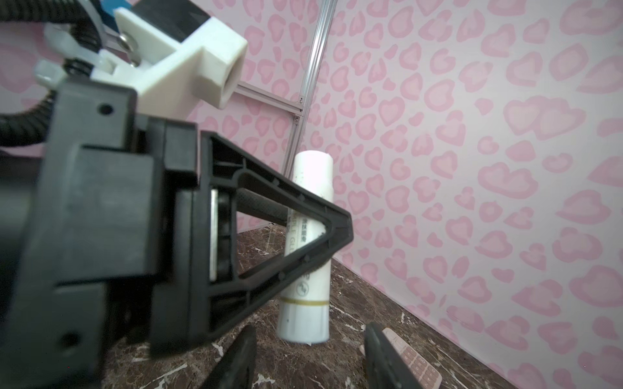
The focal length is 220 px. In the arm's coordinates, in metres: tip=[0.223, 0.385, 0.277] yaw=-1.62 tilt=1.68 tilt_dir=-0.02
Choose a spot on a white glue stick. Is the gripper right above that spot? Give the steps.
White glue stick: pixel (303, 299)
Spot straight below the gripper: (305, 326)
Error right in the image: about -0.002 m
Error up in the image: about 0.008 m
Image right, in the arm's axes = (cos(yaw), sin(yaw)) = (cos(-1.62), sin(-1.62)) = (-0.049, -0.999)
Image up, in the arm's axes = (-sin(yaw), cos(yaw)) = (0.999, -0.049)
Move = error right * image right + error up * image up = -0.002 * (-0.049, -0.999) + 0.008 * (0.999, -0.049) = (0.008, 0.002) m
New position = tip + move = (0.223, 0.385) + (0.008, 0.002) = (0.231, 0.387) m
Distance to move = sqrt(0.008^2 + 0.002^2) = 0.008 m
Lined up (within 0.02 m)? 0.008 < 0.02, so yes
